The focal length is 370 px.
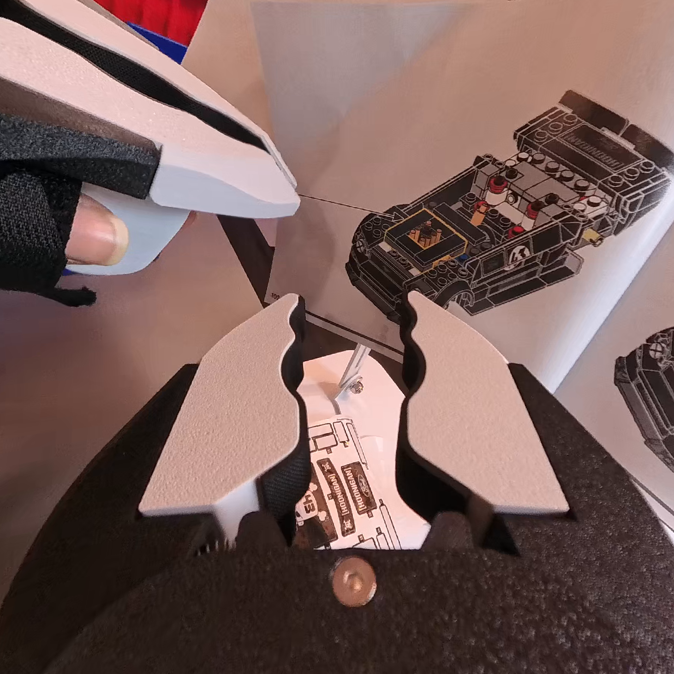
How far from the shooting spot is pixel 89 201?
0.311 feet

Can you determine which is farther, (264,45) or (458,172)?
(264,45)

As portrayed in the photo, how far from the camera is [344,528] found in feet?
0.762

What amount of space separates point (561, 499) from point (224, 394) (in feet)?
0.227

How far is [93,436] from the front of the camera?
222mm

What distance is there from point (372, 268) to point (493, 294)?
49 mm

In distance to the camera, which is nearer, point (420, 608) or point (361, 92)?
point (420, 608)

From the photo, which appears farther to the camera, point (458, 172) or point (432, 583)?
point (458, 172)

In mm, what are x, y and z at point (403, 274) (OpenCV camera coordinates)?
(27, -25, 144)

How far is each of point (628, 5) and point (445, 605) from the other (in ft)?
0.526

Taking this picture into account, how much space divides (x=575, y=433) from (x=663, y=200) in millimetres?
86

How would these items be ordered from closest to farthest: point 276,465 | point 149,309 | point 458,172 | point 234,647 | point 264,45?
point 234,647
point 276,465
point 458,172
point 264,45
point 149,309

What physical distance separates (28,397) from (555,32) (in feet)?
0.973

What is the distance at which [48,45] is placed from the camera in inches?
3.25

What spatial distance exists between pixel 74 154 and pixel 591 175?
0.445 ft

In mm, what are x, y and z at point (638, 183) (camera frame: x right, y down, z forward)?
(91, -46, 105)

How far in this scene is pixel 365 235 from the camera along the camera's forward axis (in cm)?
15.1

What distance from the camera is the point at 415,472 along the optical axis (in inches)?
2.81

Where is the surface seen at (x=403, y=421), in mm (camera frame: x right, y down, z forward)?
(14, 17, 78)

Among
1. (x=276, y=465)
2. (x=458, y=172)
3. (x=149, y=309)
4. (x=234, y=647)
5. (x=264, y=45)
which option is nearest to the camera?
(x=234, y=647)

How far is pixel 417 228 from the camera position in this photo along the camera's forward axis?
138mm

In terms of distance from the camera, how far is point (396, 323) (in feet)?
0.492

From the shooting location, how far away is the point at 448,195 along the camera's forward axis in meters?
0.130
